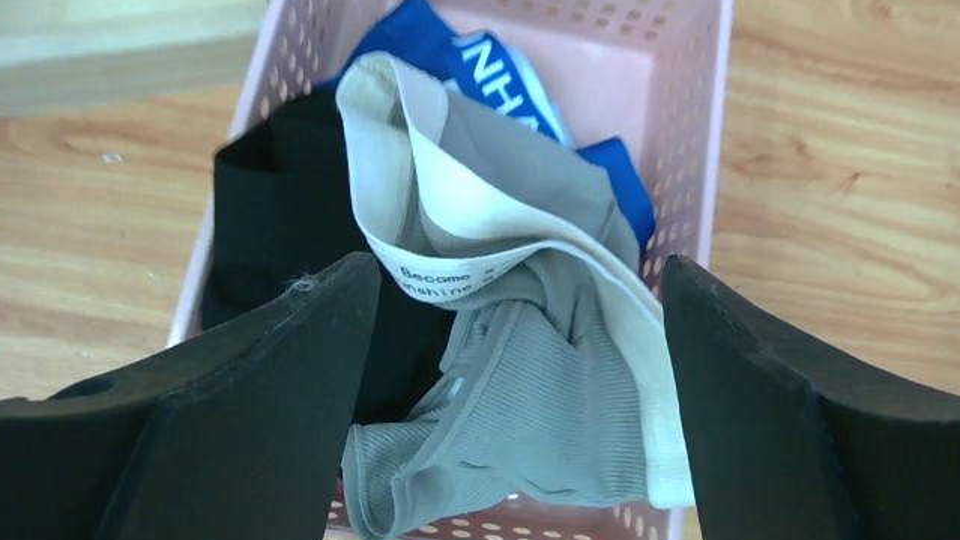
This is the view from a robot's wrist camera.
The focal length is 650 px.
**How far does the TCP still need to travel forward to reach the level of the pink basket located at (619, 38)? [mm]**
233 mm more.

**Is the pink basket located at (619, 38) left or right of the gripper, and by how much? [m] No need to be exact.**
Best guess: 0.05 m to the right.

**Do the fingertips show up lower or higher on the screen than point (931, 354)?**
In the picture, the fingertips appear higher than point (931, 354).

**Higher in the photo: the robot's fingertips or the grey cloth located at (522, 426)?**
In the photo, the robot's fingertips appear higher than the grey cloth located at (522, 426).

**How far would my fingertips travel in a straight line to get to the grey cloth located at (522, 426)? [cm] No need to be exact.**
I estimate 11 cm.

